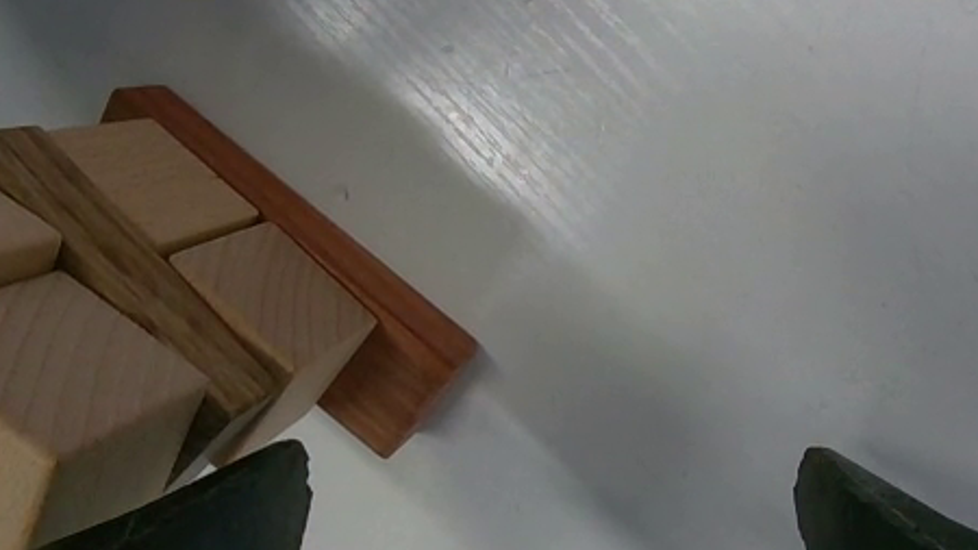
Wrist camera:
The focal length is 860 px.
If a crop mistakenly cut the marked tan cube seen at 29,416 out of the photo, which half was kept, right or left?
Right.
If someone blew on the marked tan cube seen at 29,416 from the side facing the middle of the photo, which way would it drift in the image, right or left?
Left.
